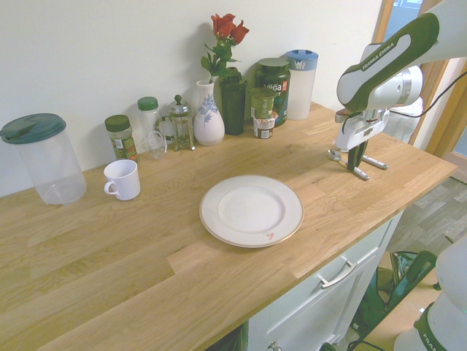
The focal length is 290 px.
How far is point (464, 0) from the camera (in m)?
0.404
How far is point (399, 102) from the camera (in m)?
0.620
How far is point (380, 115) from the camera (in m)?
0.734
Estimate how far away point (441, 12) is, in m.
0.430
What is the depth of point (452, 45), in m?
0.433
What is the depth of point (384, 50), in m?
0.513
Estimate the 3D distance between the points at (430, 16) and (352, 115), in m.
0.303
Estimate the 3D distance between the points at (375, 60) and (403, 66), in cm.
5.8
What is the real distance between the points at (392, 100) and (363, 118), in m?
0.133
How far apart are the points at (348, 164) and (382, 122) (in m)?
0.148
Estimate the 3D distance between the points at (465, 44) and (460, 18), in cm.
3.9
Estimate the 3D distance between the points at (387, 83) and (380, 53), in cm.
9.2
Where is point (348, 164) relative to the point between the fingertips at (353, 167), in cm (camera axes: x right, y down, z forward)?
-2.1, -1.0, -1.5
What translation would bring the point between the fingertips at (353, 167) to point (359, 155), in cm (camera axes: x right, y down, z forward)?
1.0, -3.6, -1.8
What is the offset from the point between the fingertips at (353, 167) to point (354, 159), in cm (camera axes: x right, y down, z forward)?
-1.6, -2.4, -4.3
